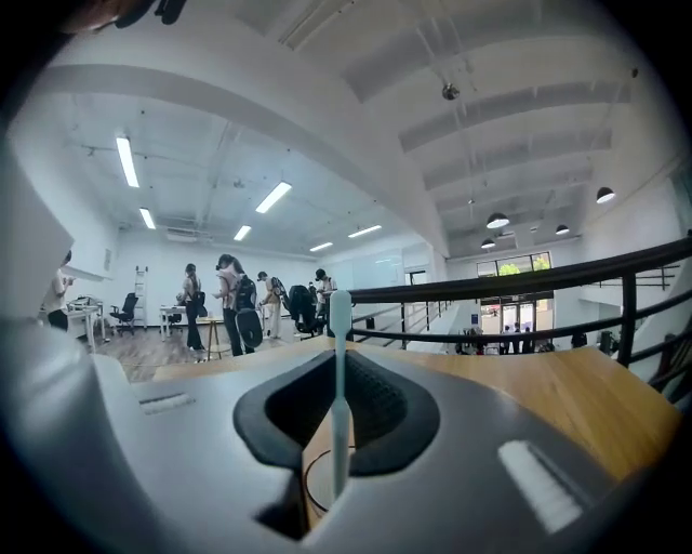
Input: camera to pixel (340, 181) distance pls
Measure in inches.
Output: It's 133.7 in away.
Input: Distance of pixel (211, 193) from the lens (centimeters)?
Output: Close to 279.7 cm.
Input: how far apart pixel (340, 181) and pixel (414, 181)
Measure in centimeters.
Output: Roughly 160.9 cm.
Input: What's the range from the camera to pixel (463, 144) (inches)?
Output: Roughly 85.5 in.
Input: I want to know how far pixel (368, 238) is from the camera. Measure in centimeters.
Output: It's about 561.0 cm away.
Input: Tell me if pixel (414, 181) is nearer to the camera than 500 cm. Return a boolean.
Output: true
